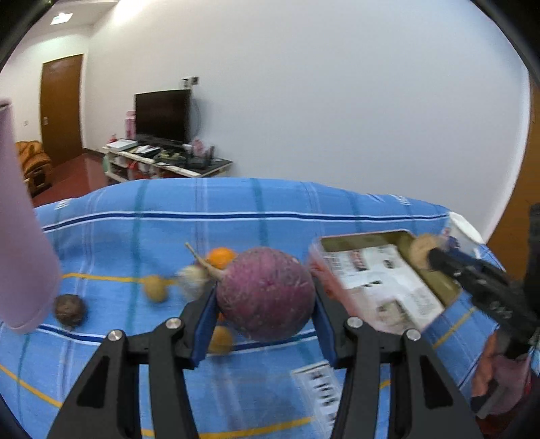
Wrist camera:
The breadth of the mottled purple-pink root @ column 265, row 292 is about 1.9 inches.
